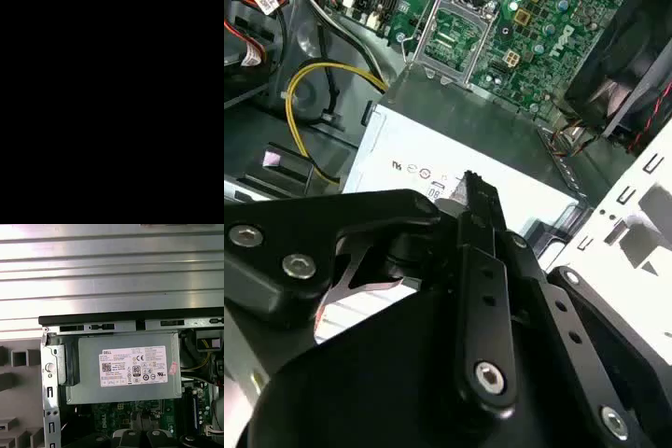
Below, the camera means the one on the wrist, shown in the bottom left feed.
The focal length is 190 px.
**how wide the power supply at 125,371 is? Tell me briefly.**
The estimated width of the power supply at 125,371 is 7.5 centimetres.

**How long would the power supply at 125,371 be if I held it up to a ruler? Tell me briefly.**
Measured end to end, the power supply at 125,371 is approximately 11.4 centimetres.

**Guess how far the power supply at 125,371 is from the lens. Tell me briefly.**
The range from the camera to the power supply at 125,371 is 22.3 centimetres.

